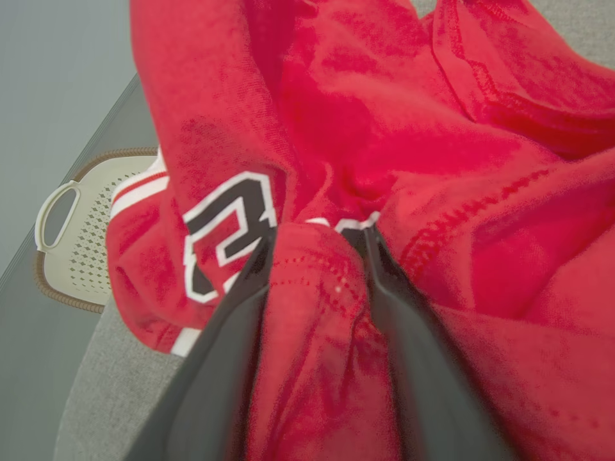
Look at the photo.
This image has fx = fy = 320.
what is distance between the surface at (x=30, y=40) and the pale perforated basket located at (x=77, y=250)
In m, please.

0.346

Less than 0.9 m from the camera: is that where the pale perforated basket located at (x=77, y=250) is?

yep

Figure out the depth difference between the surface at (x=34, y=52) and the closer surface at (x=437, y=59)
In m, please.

0.343

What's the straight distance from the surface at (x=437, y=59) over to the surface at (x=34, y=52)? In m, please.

0.647

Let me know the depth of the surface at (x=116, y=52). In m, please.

0.618

